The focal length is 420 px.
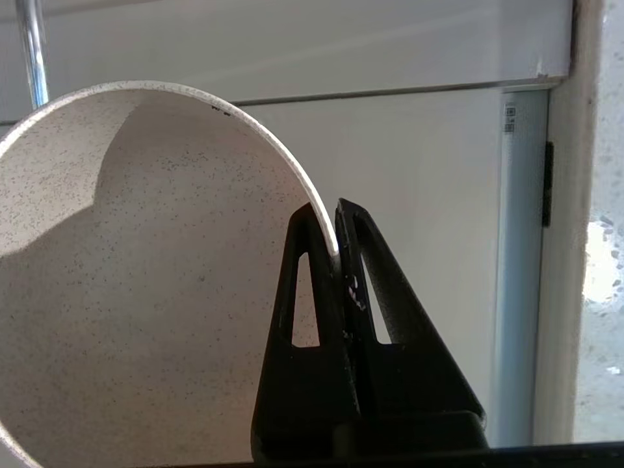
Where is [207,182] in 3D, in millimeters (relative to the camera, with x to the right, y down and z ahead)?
(-43, -21, 173)

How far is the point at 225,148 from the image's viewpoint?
0.541 feet

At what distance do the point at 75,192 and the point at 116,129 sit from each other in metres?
0.034

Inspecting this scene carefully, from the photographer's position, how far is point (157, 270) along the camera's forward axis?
186 millimetres

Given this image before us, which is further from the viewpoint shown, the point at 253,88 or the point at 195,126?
the point at 253,88

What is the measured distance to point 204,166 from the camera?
170 mm

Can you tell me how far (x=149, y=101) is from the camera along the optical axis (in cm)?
15.0

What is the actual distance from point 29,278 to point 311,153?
15.4 centimetres

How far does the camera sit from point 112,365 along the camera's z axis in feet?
0.587

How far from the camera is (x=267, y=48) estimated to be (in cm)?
24.1

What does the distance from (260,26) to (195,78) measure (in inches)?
1.97

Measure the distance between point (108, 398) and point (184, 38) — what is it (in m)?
0.201

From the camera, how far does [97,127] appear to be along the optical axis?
6.17 inches

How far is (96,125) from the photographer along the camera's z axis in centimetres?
15.6

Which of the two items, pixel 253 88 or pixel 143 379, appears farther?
pixel 253 88

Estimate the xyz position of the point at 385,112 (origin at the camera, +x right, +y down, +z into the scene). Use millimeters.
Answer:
(40, -66, 233)

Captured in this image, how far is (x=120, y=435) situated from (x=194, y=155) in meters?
0.116

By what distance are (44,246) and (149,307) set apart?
50 millimetres

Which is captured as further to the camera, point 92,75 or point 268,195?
point 92,75

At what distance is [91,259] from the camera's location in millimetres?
181

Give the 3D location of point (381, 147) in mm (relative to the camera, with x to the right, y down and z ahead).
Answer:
(39, -48, 238)
